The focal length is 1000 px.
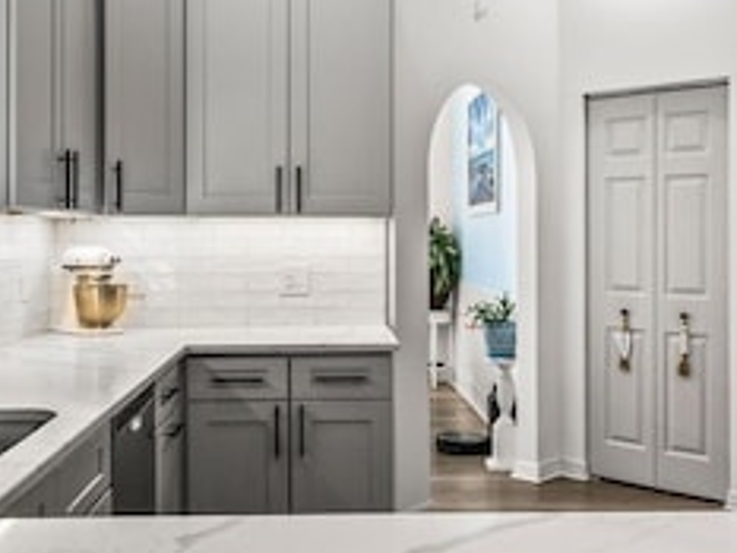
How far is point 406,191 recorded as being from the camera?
4.41m

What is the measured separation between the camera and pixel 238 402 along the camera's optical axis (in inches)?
140

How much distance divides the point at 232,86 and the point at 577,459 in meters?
2.70

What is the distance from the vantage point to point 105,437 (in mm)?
2292

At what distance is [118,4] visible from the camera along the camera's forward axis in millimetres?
3563

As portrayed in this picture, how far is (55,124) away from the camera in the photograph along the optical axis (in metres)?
2.97

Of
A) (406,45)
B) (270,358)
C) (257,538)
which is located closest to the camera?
(257,538)

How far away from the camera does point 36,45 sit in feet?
9.09

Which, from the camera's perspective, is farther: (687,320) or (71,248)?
(687,320)

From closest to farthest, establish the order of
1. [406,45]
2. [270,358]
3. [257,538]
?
[257,538] → [270,358] → [406,45]

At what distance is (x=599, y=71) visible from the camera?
5.09m

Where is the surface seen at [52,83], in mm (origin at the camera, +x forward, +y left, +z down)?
(2927, 946, -579)

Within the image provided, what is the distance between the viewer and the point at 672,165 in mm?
4932

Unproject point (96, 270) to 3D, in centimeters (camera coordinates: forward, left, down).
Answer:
(385, 106, -3)

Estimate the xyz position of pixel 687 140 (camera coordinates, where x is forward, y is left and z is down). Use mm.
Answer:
(4880, -1531, -665)

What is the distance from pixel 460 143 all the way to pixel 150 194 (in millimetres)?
4890

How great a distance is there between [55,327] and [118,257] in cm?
41

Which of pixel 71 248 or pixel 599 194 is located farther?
pixel 599 194

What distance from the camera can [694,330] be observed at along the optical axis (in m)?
4.89

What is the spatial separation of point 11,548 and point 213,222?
3178mm

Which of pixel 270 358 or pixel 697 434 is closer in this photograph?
pixel 270 358

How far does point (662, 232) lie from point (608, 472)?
124 centimetres

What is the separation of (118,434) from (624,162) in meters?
3.39
